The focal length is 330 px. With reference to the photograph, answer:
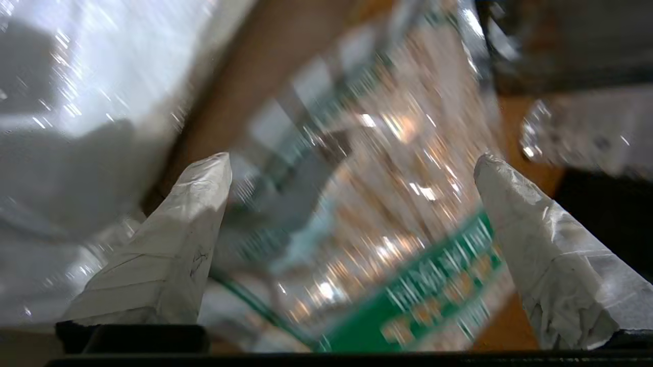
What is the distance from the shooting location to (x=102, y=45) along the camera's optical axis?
0.19 m

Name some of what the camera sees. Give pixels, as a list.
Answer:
- blurred green-printed clear wrapper [408,285]

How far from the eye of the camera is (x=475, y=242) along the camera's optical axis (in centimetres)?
32.3

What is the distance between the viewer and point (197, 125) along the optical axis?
24.6 cm

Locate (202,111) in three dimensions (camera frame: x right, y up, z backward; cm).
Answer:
(-9.5, 5.5, -24.7)

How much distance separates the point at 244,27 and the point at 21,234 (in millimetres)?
207

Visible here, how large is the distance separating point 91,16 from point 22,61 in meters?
0.04

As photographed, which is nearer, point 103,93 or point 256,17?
point 103,93

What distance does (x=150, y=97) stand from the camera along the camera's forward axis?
21.6cm

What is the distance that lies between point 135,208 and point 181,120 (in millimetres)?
71

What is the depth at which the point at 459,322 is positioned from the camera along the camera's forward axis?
1.063ft

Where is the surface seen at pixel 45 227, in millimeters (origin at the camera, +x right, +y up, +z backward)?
(-174, -27, -200)

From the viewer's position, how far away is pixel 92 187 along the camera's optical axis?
0.681 feet

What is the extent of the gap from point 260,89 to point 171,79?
0.06 metres

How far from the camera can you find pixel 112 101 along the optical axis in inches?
7.94

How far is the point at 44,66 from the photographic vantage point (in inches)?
7.06

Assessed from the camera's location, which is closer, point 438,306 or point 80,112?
point 80,112
